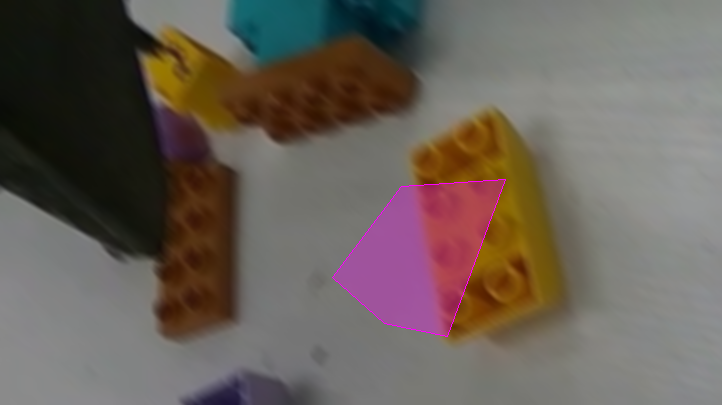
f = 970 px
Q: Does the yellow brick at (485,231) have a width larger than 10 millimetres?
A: yes
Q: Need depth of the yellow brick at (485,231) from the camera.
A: In this image, the depth of the yellow brick at (485,231) is roughly 268 millimetres.
